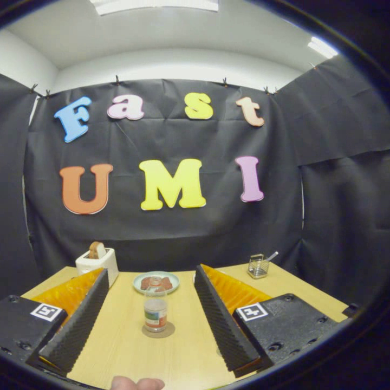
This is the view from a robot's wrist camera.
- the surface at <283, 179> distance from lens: 1.14m.
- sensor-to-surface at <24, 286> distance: 0.52m.
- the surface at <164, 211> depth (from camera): 0.93m.
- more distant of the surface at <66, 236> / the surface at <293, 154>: The surface at <293, 154>.
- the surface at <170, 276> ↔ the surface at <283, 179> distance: 1.00m.
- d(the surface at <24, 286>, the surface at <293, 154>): 2.08m.
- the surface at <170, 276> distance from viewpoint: 0.72m.
